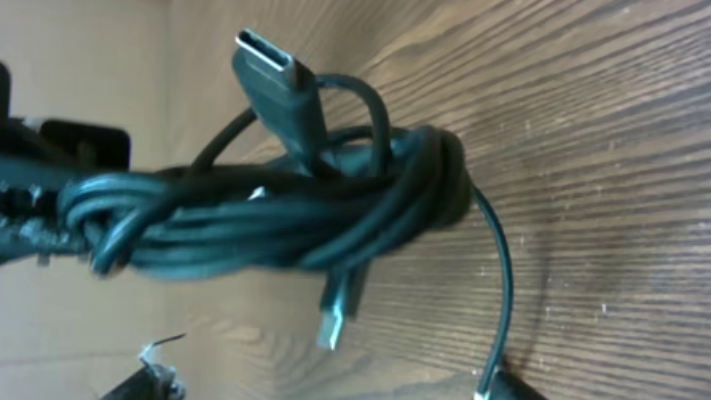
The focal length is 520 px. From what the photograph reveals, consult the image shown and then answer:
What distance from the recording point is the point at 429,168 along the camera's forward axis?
0.12m

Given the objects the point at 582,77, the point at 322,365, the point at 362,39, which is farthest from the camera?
the point at 322,365

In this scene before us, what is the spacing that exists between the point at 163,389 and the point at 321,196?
0.163 ft

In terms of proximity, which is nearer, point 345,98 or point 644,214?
point 644,214

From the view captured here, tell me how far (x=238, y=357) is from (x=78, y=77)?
54.7 cm

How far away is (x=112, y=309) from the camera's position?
30.80 inches

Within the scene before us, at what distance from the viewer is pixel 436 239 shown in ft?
0.78

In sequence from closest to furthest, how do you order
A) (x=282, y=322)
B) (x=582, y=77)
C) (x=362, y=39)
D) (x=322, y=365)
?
1. (x=582, y=77)
2. (x=362, y=39)
3. (x=322, y=365)
4. (x=282, y=322)

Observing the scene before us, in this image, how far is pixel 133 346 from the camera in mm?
791

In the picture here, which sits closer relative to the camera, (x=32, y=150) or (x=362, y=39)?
(x=32, y=150)

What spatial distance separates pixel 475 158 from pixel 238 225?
13.3 cm

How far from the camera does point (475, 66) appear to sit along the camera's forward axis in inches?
8.56

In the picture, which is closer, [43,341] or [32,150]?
[32,150]

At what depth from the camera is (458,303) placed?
0.734 ft

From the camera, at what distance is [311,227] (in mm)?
111

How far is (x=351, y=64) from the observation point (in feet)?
1.02

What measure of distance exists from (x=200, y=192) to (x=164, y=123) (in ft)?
2.65

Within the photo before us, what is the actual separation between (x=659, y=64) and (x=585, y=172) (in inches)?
1.51

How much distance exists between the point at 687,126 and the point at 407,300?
14.8 centimetres

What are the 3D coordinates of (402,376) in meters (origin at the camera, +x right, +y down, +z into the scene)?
(0.023, 0.088, 0.258)

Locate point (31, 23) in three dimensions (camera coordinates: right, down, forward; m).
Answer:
(-0.482, -0.263, 0.749)

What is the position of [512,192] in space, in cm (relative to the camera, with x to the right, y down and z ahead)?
(6.0, -0.3, 19.9)

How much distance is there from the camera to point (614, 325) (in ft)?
0.53
